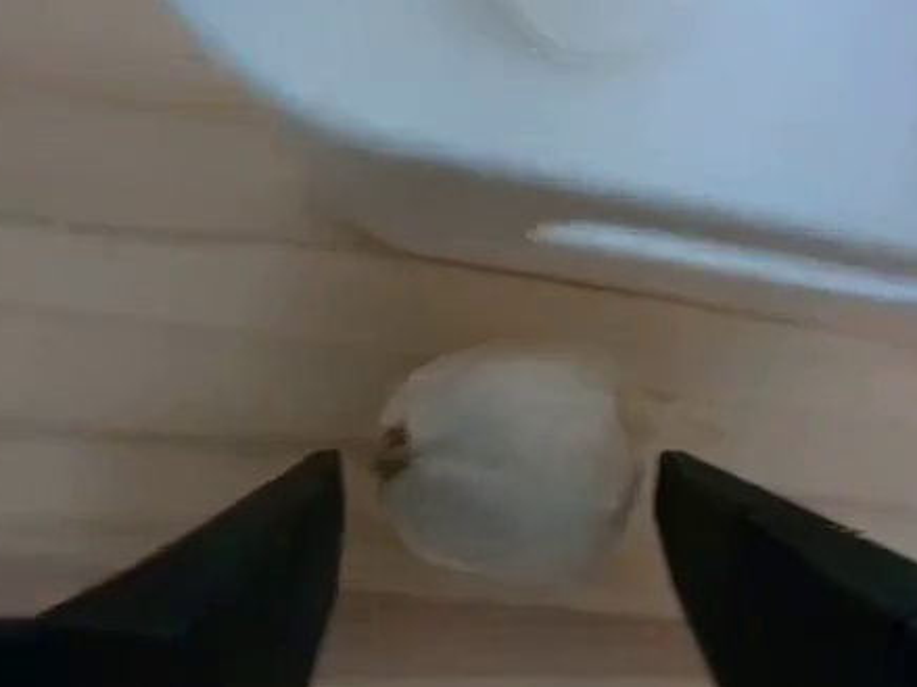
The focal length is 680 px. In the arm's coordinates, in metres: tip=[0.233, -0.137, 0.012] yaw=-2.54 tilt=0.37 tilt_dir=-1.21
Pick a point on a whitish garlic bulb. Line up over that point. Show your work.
Whitish garlic bulb: pixel (508, 460)
Spot straight below the gripper: (509, 478)
Gap right in the picture ≈ -0.001 m
Gap up in the picture ≈ 0.004 m
Picture right, in the arm's axes = (cos(yaw), sin(yaw)) = (cos(-2.54), sin(-2.54)) = (-0.824, -0.566)
Picture up, in the arm's axes = (-sin(yaw), cos(yaw)) = (0.566, -0.824)
Move = gap right × picture right + gap up × picture up = -0.001 × (-0.824, -0.566) + 0.004 × (0.566, -0.824) = (0.003, -0.003) m
Target = tip + move = (0.233, -0.137) + (0.003, -0.003) = (0.236, -0.140) m
Length of the move = √(0.003² + (-0.003)²) = 0.004 m
Lined up already (within 0.02 m)? 0.004 < 0.02, so yes
